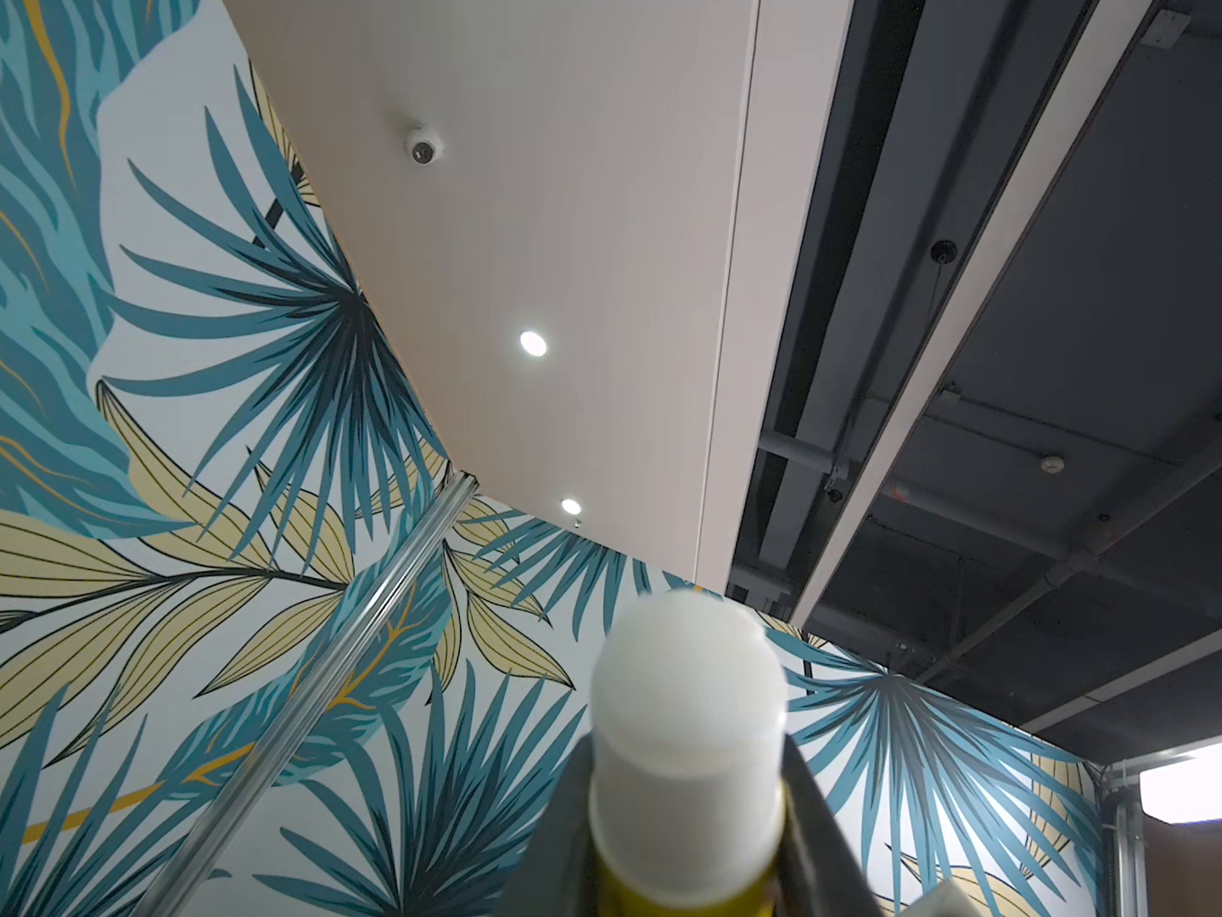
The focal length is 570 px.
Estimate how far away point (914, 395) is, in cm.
197.2
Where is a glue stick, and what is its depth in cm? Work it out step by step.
Location: (686, 707)
Opposite edges: (593, 766), (780, 767)
Size in pixels = sqrt((780 - 593)^2 + (767 - 766)^2) = 187 px
Actual size: about 2.1 cm
Depth = focal length * actual size / size in pixels = 570 * 2.1 / 187 = 6.4 cm
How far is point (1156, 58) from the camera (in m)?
1.826
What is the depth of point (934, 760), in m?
0.767
